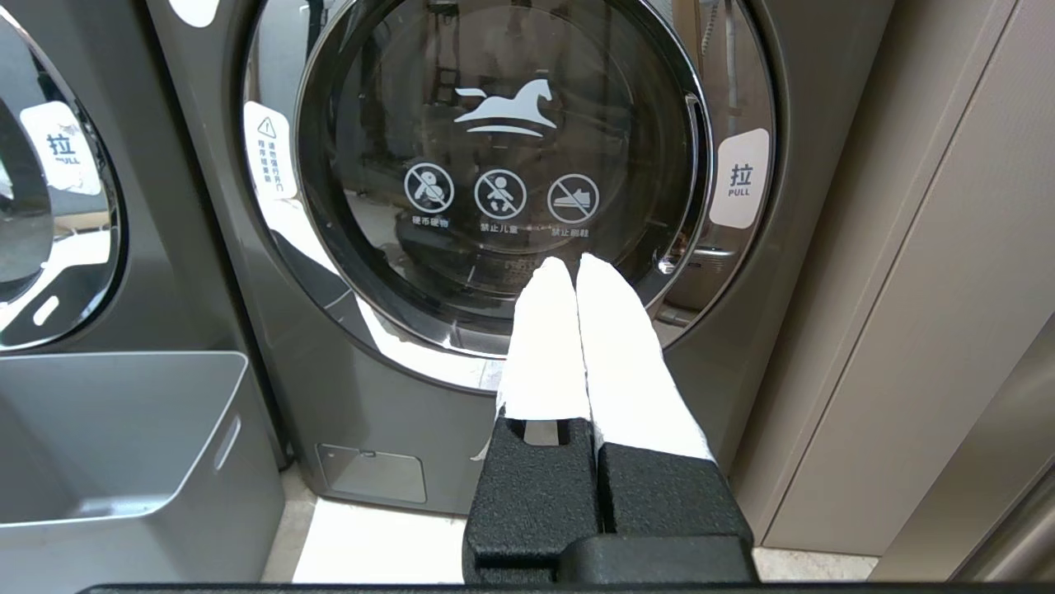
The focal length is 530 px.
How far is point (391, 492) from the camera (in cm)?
84.4
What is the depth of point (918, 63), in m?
0.47
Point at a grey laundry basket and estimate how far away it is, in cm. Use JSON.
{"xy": [141, 487], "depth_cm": 86.2}
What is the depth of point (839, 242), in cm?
57.6
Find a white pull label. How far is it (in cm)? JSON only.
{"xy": [745, 147], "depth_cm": 50.6}
